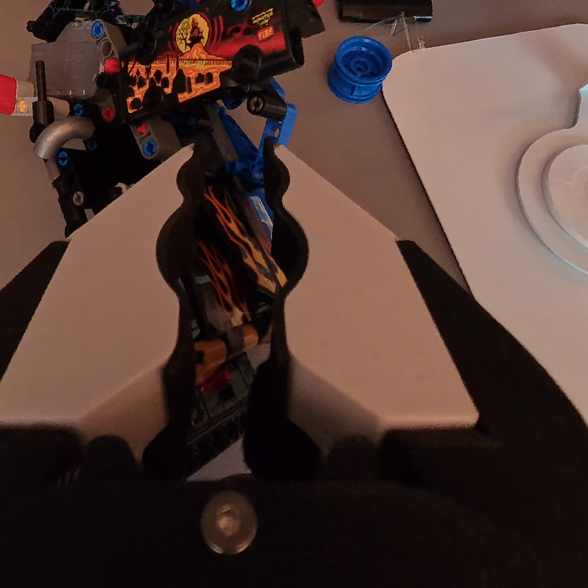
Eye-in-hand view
the point at [438, 439] depth value	7.0 cm
line length the point at [168, 60] to the point at [40, 343]	8.9 cm
the point at [93, 185] camera range	15.4 cm
measured distance the point at [61, 170] to the point at [438, 439]	14.5 cm
depth order the point at [382, 262] vs the point at [168, 60] - farther	the point at [168, 60]
the point at [40, 343] camera range	7.2 cm
